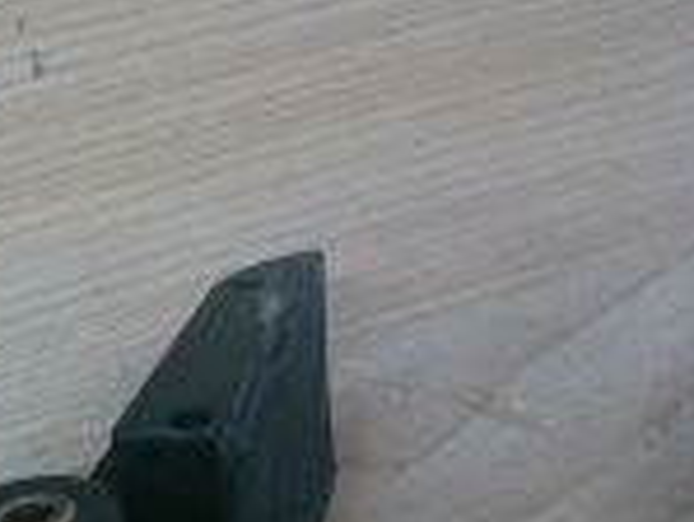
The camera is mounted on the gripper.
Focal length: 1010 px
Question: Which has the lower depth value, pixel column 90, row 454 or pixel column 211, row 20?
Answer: Pixel column 90, row 454

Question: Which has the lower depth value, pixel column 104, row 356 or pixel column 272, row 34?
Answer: Pixel column 104, row 356

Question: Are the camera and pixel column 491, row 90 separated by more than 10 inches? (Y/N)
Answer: N

